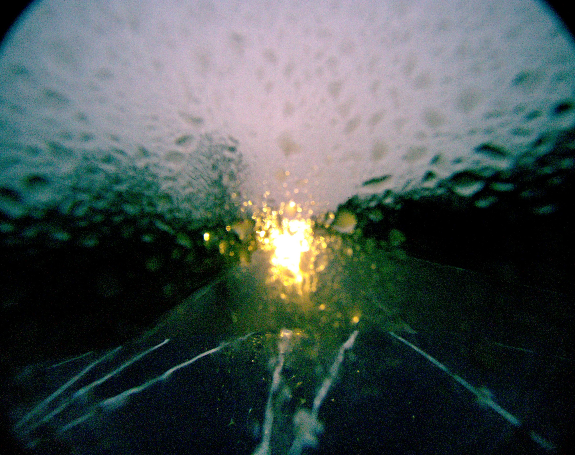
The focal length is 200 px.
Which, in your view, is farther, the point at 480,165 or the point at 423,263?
the point at 480,165

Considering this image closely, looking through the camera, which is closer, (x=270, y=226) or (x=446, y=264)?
(x=446, y=264)

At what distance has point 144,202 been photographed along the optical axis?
43.4 meters

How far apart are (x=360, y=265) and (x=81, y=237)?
57216 millimetres

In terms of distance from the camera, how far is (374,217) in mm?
26514

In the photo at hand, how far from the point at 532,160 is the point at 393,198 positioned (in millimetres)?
18836

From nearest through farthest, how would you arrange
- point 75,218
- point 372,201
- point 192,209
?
point 372,201
point 75,218
point 192,209

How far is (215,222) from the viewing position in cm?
2636

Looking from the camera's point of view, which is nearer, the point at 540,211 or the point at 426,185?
the point at 540,211

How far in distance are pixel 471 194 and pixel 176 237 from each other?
34498 mm

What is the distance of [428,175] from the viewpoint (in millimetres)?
16110

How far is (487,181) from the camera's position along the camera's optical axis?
35.4ft

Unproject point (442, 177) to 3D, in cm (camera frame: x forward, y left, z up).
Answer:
(1481, -1129, 381)

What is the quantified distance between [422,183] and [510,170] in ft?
16.7

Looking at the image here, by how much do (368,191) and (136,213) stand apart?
5508cm

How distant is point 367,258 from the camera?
10.3 meters

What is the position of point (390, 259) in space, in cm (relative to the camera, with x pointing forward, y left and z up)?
(990, -500, -145)

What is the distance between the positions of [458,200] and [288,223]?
1392 centimetres

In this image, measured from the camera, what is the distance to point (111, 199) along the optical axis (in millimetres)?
18957

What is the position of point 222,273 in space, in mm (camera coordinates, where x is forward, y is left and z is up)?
(7901, 2592, -1704)

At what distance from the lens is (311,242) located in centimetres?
2109

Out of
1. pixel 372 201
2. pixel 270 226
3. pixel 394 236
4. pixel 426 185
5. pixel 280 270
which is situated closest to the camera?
pixel 280 270

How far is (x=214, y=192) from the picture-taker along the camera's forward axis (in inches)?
1080
